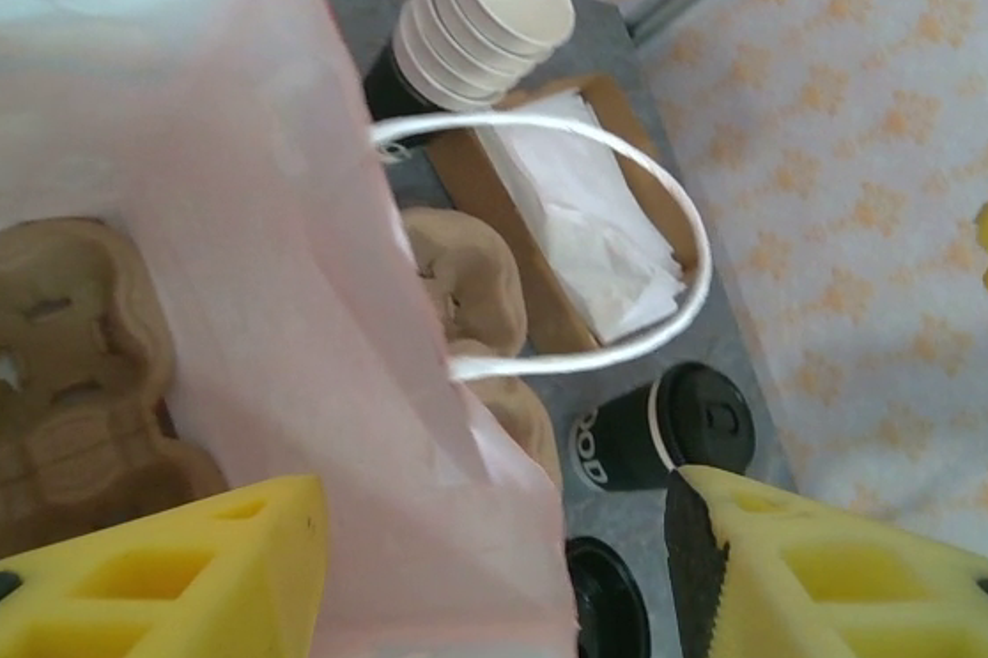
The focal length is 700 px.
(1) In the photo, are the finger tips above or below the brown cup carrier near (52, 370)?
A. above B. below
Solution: B.
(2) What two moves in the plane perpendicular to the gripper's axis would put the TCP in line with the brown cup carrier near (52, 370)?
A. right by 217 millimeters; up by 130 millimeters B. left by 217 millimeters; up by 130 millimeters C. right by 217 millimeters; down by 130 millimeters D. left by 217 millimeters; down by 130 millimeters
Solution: D.
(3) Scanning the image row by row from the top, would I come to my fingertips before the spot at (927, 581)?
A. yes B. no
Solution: A.
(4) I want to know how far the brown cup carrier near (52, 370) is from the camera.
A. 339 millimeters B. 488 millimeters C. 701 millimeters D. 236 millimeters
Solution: A.
